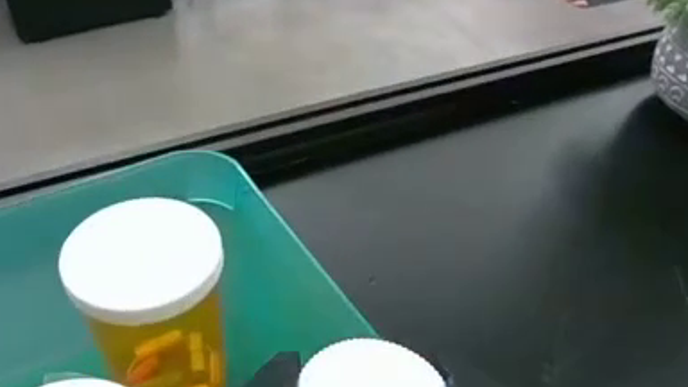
Q1. For grasp planning: is the width of the white cap located at 142,251 less than 3 inches?
A1. yes

Q2. Is it left or right that the white cap located at 142,251 needs to move in order to be horizontally centred in the image?
A2. right

